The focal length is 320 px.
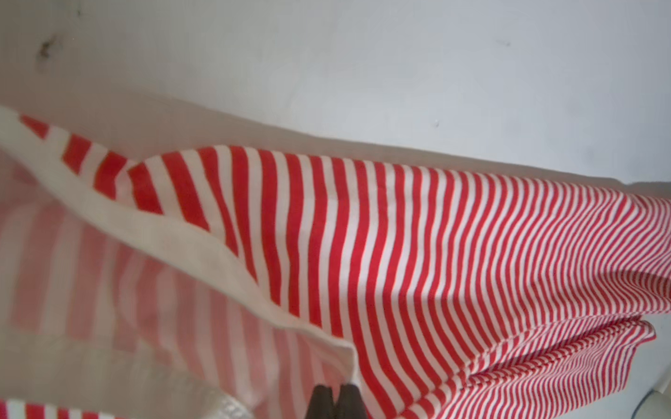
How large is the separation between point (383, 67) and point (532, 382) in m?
0.28

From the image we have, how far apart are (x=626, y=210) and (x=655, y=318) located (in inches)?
10.03

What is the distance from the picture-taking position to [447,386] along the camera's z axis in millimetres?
173

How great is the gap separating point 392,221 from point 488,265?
0.08 meters

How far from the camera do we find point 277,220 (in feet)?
0.38

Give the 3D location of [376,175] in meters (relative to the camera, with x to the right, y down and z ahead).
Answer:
(0.016, -0.013, 0.127)

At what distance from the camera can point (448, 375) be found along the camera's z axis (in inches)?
6.93

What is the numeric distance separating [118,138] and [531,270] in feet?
0.75

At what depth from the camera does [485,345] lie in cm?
19.0

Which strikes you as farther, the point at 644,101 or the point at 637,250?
the point at 637,250

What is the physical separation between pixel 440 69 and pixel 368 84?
3.4 centimetres

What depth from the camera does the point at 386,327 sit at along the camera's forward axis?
0.16 metres

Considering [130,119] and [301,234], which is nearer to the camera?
[130,119]

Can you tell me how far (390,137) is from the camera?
0.13m

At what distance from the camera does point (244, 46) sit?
0.10 meters

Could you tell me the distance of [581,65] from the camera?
0.17 m

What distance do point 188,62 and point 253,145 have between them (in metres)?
0.03

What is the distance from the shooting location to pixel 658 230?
0.829 feet

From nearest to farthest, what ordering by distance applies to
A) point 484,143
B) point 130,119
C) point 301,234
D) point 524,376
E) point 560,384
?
point 130,119, point 301,234, point 484,143, point 524,376, point 560,384

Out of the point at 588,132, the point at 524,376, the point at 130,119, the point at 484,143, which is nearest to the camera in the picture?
the point at 130,119

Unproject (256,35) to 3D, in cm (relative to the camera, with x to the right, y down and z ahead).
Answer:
(-2.4, -5.0, 9.9)

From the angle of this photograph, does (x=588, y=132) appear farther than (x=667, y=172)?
No

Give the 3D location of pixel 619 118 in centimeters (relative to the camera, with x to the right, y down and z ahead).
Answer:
(17.7, -5.3, 19.8)
